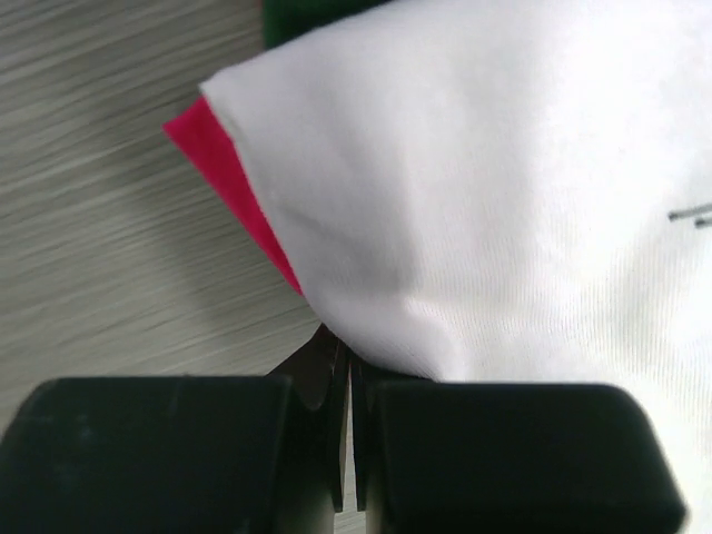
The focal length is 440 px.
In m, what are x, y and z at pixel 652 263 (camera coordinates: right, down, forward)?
(0.084, -0.001, 0.122)

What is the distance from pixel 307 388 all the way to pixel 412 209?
0.053 metres

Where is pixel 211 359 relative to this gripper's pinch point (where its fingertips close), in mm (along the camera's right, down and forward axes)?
(-49, 15, 6)

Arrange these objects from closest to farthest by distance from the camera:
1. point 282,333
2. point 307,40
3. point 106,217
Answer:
point 307,40, point 106,217, point 282,333

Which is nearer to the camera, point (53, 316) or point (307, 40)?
point (307, 40)

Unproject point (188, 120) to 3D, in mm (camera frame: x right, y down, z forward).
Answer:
(-45, -39, 116)

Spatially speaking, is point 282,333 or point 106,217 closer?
point 106,217

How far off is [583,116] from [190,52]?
0.106 m

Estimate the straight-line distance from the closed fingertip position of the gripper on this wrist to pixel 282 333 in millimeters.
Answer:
25

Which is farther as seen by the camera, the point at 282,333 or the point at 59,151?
the point at 282,333

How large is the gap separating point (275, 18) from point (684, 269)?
0.133 metres

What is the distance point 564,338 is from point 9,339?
17.6cm

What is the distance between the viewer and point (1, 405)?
151 millimetres

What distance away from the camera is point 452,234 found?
11.5 centimetres

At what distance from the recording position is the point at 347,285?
11.3cm

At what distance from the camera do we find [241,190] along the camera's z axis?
0.120 metres

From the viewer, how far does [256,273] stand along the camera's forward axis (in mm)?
144

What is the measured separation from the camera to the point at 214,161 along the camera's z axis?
0.118m

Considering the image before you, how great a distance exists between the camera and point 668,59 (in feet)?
0.359

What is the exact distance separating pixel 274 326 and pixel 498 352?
0.247 ft

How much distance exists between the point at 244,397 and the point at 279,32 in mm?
110

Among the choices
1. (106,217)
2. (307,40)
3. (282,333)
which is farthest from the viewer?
(282,333)

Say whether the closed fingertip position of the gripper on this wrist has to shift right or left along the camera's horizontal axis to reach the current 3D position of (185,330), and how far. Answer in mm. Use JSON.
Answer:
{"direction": "left", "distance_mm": 57}

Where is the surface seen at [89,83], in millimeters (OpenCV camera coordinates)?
(-73, -50, 117)

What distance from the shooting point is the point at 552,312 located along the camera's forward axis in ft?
0.405

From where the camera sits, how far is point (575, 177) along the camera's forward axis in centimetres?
11.5
